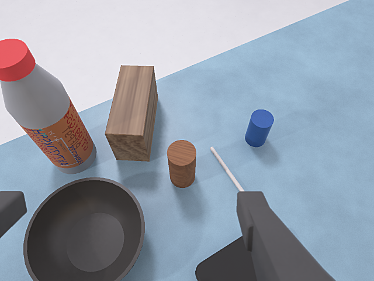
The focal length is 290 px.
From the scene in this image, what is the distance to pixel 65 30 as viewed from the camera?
5.614ft

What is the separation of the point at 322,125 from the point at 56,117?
0.294 meters

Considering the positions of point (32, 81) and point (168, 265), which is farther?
point (168, 265)

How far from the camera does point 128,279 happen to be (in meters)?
0.269

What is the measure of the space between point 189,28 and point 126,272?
166.5 centimetres

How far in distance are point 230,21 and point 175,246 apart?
1.696 m

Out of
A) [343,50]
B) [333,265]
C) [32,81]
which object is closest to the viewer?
[32,81]

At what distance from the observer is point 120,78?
32.2 cm

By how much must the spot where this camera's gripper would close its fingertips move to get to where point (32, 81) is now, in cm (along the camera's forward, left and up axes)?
(9.8, 9.2, 7.0)

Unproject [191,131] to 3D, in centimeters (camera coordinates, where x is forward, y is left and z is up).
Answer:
(35.2, -0.5, 1.1)

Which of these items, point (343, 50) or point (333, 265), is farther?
point (343, 50)

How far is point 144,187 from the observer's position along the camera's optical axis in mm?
315

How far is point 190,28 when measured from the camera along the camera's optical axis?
5.627ft

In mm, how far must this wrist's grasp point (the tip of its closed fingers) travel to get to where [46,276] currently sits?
180

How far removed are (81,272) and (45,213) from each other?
64mm

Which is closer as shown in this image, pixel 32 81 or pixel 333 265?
pixel 32 81

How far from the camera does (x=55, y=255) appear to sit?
0.269 m

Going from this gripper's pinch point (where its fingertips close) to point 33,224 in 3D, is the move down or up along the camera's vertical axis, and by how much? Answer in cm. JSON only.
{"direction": "down", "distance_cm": 4.8}

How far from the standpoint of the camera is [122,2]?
1.848m

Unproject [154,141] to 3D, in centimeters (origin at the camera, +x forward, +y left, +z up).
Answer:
(34.5, 3.9, -0.2)

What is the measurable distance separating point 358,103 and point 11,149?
0.427 meters

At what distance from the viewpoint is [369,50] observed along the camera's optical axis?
1.389 feet

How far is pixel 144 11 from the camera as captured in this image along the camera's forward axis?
1.801 meters

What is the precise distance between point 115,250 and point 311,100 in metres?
0.291

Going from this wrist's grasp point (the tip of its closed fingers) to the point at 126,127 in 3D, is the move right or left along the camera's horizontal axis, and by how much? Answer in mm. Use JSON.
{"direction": "left", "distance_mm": 36}

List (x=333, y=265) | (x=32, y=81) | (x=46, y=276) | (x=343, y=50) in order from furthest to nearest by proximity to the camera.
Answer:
(x=343, y=50), (x=333, y=265), (x=46, y=276), (x=32, y=81)

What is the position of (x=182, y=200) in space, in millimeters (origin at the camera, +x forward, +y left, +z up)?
(307, 5, -63)
